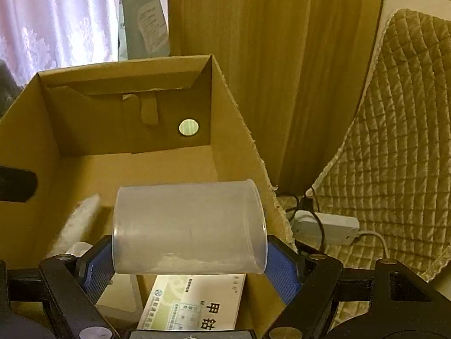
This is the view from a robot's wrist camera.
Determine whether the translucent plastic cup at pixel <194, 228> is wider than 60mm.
No.
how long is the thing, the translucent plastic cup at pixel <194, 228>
About 64mm.
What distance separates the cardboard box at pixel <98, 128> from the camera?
About 395mm.
